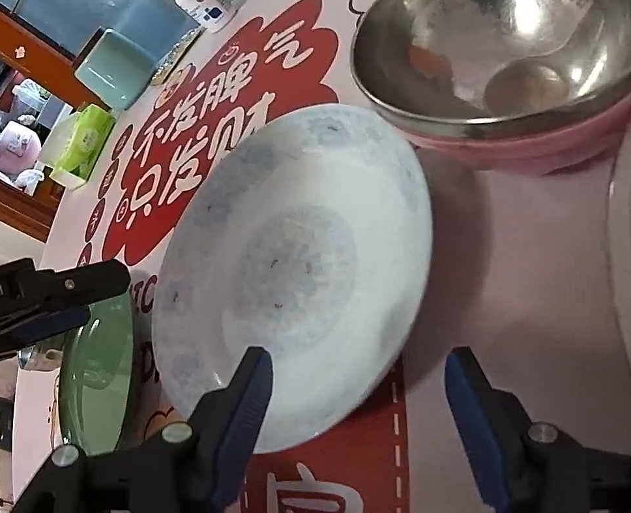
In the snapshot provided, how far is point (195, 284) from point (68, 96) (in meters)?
0.764

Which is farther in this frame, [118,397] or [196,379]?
[118,397]

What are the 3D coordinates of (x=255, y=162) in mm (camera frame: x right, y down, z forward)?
(-37, -57, 237)

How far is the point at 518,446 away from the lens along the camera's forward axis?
0.223ft

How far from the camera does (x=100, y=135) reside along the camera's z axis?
60.1 cm

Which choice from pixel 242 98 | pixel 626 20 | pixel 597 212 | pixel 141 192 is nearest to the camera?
pixel 626 20

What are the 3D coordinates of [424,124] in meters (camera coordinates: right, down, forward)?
(0.032, -0.040, 0.111)

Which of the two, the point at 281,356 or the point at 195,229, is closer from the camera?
the point at 281,356

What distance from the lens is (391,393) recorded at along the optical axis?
154 mm

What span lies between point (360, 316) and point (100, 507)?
0.416 ft

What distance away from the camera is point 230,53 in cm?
40.8

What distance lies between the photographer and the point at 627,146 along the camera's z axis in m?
0.082

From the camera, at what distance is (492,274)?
0.146 metres

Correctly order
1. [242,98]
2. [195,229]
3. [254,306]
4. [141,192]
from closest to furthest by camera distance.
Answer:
[254,306], [195,229], [242,98], [141,192]

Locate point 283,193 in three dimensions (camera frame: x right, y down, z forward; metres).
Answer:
(-0.019, -0.036, 0.228)

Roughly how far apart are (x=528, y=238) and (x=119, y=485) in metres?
0.157

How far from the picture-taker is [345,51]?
0.879 feet

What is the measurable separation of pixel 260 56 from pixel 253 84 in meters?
0.045

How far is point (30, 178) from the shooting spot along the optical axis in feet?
3.943

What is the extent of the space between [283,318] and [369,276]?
0.051 metres

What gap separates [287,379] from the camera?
0.599 feet

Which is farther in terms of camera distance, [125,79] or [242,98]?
[125,79]

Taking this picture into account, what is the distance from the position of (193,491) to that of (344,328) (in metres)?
0.114
